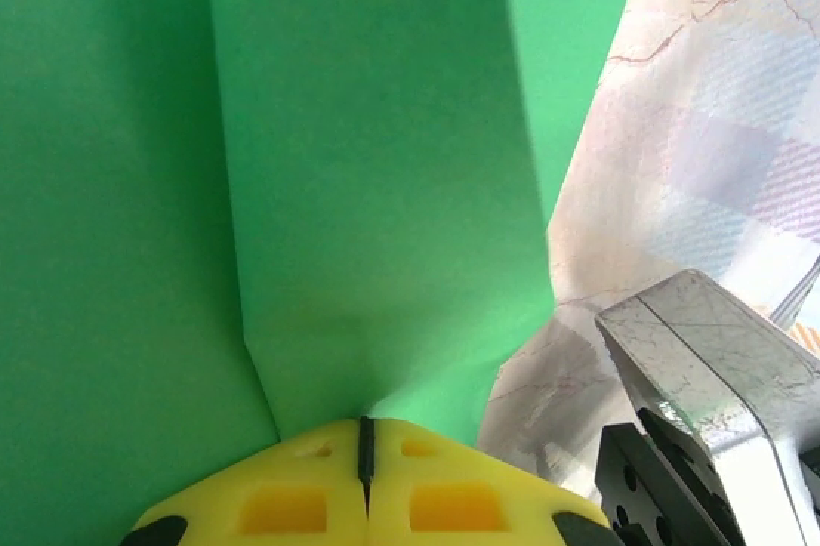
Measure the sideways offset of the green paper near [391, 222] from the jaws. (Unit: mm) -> My estimate is 3 mm to the right.
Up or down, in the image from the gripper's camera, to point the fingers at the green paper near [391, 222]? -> Head up to aim at the green paper near [391, 222].
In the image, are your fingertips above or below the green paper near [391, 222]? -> In the image, the fingertips are below the green paper near [391, 222].
